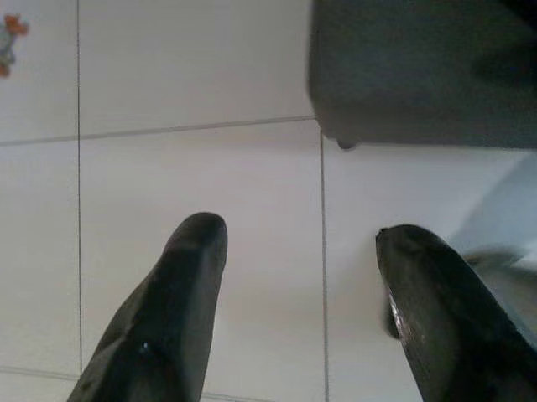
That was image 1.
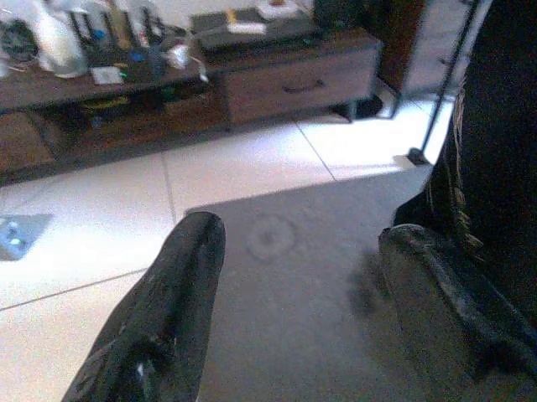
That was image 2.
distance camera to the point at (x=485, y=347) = 5.8 cm
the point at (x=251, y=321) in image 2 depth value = 49.2 cm
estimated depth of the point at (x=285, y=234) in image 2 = 59.0 cm
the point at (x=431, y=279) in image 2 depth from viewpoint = 7.3 cm
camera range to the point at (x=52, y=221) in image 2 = 114.0 cm
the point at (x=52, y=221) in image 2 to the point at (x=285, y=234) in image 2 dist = 93.7 cm
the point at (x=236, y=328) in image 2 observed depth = 48.8 cm
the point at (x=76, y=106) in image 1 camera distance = 78.0 cm
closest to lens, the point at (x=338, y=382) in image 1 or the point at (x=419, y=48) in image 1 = the point at (x=419, y=48) in image 1
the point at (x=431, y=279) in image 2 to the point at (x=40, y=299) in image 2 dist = 113.2 cm
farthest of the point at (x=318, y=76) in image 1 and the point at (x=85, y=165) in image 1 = the point at (x=85, y=165) in image 1
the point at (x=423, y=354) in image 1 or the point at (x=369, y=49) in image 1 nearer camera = the point at (x=423, y=354) in image 1
